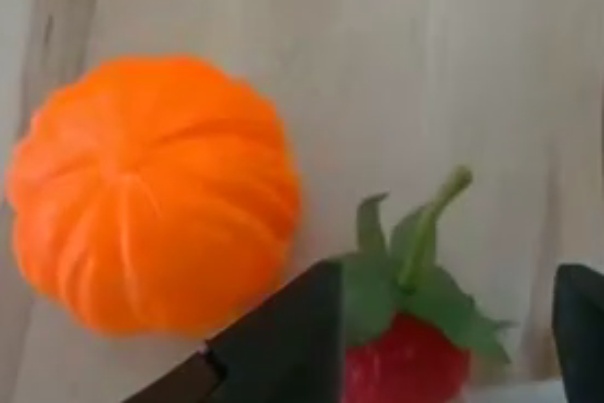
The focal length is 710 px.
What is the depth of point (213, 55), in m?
0.162
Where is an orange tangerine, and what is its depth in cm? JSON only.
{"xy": [154, 196], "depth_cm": 11.4}
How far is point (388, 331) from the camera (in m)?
0.129
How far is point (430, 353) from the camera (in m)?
0.130
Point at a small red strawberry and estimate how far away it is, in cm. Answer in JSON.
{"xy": [403, 364], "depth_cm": 12.8}
